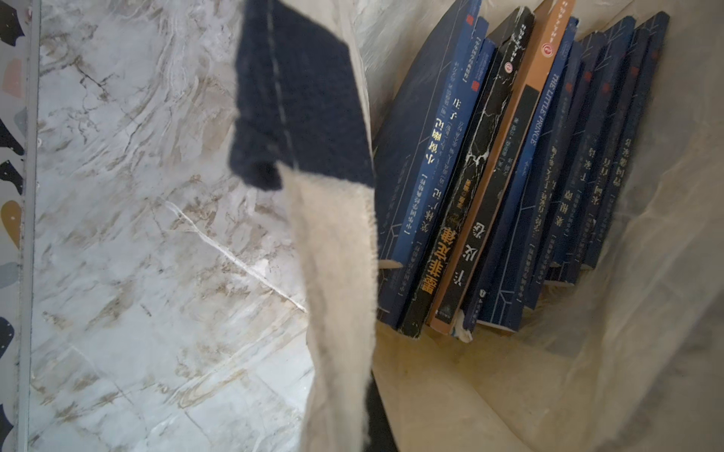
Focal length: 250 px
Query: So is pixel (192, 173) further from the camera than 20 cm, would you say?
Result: yes
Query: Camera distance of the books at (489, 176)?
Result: 16.9 cm
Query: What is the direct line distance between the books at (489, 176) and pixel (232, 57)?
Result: 33.2 cm
